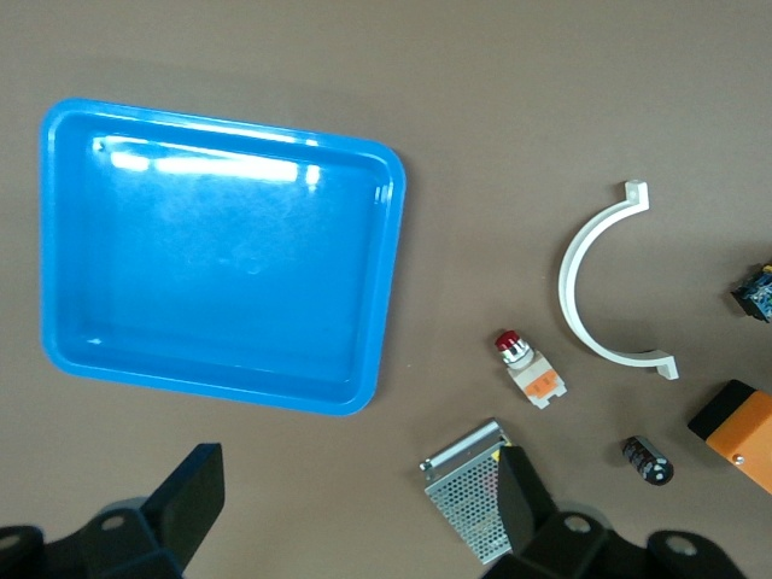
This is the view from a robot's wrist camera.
Which half, bottom or top, does the small black cylindrical capacitor seen at [644, 457] occupy after the frame is given a three-quarter turn anticlockwise?
bottom

To set a sponge in the same half of the image as the small black cylindrical capacitor seen at [644, 457], should the robot put it in the right or left half?
right

